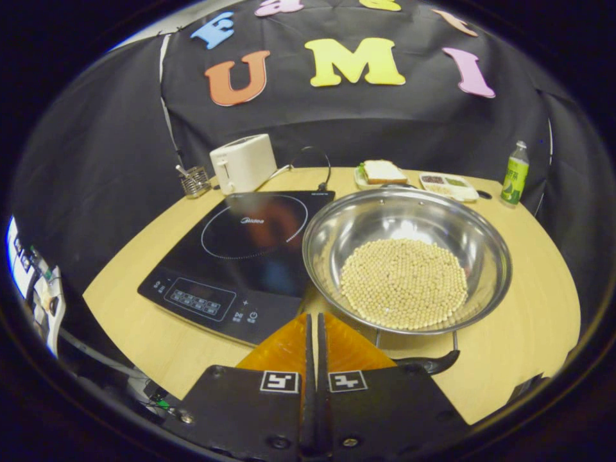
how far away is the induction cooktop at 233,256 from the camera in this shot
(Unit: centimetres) 28.8cm
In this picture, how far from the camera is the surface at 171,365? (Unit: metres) 0.174m
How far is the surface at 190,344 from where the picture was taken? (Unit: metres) 0.208m
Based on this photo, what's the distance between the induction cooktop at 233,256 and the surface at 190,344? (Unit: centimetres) 16.3cm
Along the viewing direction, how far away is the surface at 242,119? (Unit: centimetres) 71.7cm
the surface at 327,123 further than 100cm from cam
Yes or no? no
